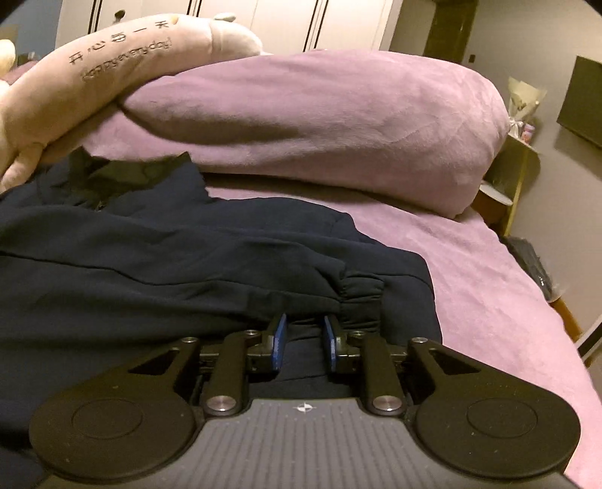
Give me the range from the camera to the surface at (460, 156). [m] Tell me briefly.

Seen from the camera, the surface at (460, 156) lies at a depth of 0.313 m.

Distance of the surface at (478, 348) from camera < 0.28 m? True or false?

True.

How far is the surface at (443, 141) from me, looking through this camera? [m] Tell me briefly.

Along the camera's viewing axis, the surface at (443, 141) is 0.303 m out.

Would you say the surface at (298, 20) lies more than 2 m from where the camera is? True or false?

False.

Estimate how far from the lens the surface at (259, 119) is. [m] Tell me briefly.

Looking through the camera, the surface at (259, 119) is about 0.287 m away.

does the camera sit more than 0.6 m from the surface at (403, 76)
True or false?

False.

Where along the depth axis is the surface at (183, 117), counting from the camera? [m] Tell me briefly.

Looking through the camera, the surface at (183, 117) is about 0.288 m away.

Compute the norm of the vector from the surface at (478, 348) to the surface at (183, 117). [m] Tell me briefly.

The surface at (478, 348) and the surface at (183, 117) are 0.393 m apart.

